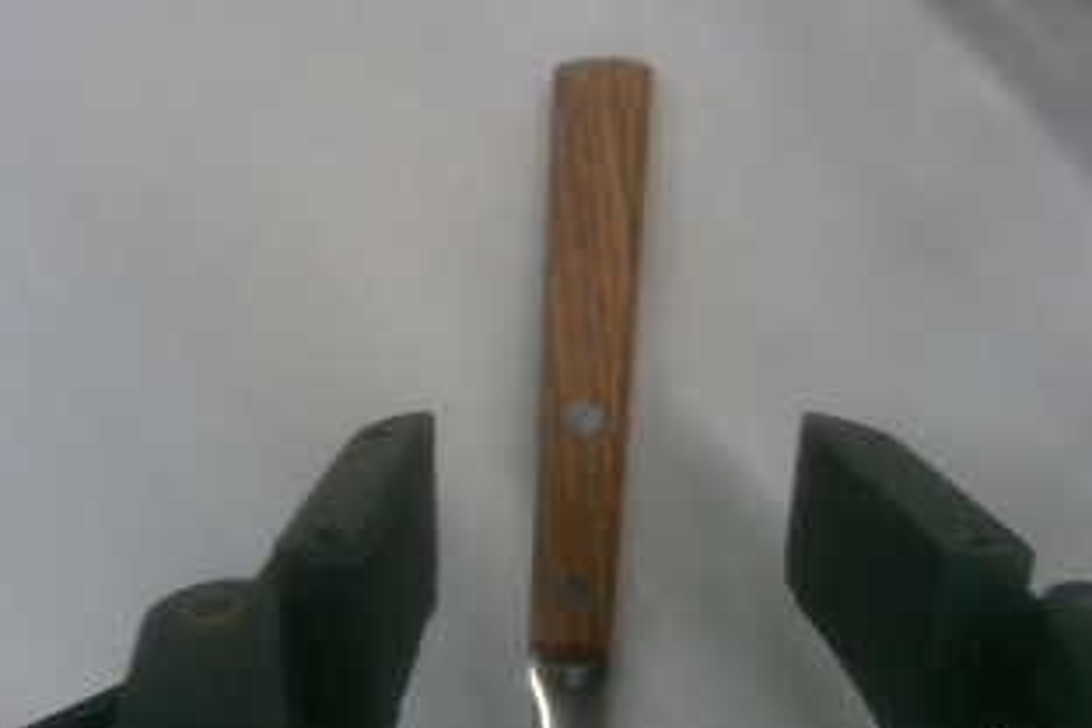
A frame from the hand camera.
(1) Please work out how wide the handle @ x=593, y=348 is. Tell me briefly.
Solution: The true width of the handle @ x=593, y=348 is 0.014 meters.
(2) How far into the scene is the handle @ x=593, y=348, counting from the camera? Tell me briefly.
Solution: The estimated depth of the handle @ x=593, y=348 from the camera is 0.122 meters.
